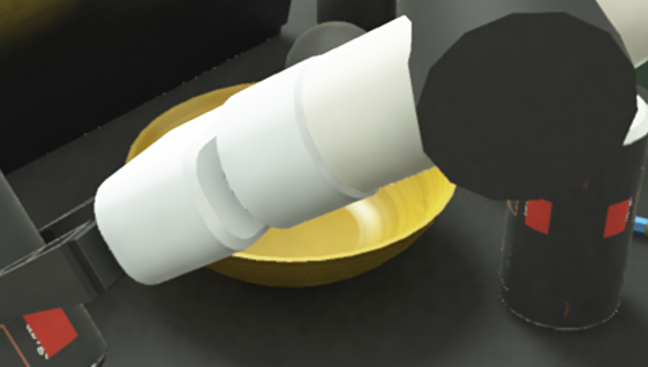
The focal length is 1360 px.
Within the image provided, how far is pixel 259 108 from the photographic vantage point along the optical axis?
502mm

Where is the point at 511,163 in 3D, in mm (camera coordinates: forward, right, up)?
(449, 61, 6)

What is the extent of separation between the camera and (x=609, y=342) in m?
0.727

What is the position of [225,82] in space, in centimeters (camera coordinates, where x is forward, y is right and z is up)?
(95.4, -6.9, 7.1)

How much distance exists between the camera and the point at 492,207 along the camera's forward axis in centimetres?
83.0

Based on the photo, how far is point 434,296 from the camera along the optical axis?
0.757 m

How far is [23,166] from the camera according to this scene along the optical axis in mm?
861

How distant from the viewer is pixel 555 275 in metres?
0.710

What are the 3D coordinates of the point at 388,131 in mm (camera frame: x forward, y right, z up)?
(471, 22, 18)

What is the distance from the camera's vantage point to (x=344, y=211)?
32.17 inches

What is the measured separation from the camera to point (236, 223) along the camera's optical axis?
1.672 feet

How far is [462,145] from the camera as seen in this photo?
44.5 cm
